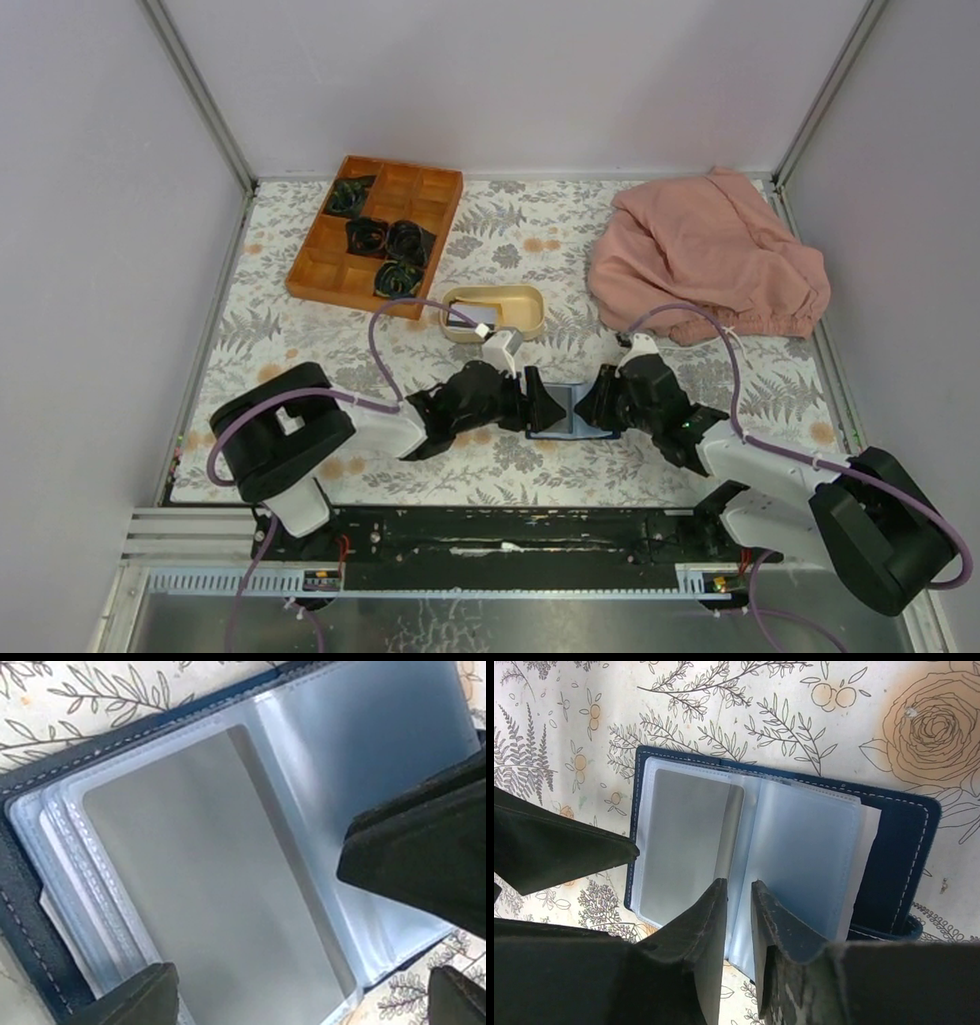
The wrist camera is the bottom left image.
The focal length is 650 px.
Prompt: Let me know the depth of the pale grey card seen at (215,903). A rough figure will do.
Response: ~17 cm

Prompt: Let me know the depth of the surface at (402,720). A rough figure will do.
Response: ~21 cm

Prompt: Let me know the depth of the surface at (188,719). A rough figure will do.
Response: ~18 cm

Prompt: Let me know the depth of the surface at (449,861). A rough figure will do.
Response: ~16 cm

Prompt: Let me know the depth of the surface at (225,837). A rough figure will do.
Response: ~17 cm

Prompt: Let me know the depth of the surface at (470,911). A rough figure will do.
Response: ~17 cm

